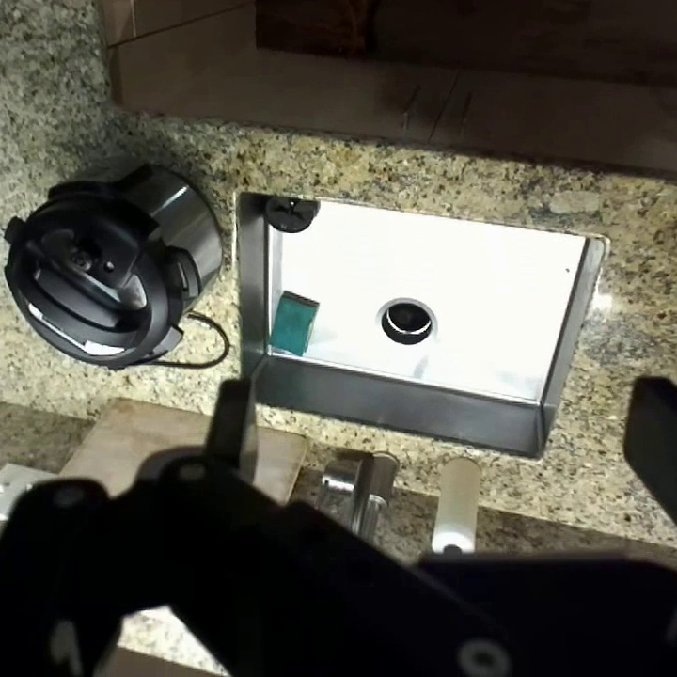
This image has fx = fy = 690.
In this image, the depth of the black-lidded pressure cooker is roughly 82cm.
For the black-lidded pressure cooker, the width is 29cm.
